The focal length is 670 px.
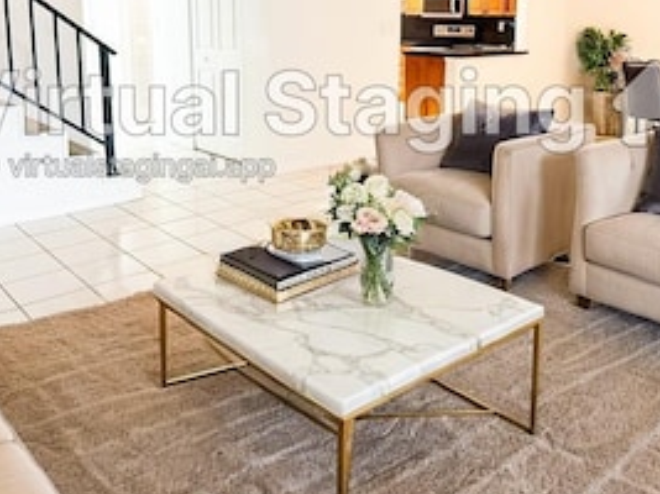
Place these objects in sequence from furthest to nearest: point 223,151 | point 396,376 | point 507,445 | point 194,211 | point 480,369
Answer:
point 223,151
point 194,211
point 480,369
point 507,445
point 396,376

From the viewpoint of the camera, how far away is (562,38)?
7.56m

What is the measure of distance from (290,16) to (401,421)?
3.61 metres

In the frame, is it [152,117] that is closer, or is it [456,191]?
[456,191]

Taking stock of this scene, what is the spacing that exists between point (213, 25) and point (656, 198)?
3.87m

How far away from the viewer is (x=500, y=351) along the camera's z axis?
102 inches

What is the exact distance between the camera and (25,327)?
287 centimetres

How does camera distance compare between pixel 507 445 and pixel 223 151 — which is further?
pixel 223 151

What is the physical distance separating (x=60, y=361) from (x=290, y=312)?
3.38 ft

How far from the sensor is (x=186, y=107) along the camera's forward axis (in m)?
5.97

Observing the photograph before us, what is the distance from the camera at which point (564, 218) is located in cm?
321

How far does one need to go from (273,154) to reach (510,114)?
2493 mm

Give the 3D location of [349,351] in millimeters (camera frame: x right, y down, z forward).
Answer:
(57, 255, 1844)

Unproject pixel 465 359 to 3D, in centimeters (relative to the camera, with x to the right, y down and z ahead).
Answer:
(38, 28, 190)

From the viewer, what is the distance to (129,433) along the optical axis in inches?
86.3

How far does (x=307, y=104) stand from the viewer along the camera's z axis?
5352 mm

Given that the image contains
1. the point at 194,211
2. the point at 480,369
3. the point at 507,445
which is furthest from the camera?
the point at 194,211

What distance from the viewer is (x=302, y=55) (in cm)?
514

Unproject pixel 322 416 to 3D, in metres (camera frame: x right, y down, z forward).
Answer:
(-0.01, 0.39, 1.72)

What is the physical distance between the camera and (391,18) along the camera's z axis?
18.6 ft

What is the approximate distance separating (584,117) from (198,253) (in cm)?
564

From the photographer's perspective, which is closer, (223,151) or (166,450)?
(166,450)

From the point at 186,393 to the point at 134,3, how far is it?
518cm
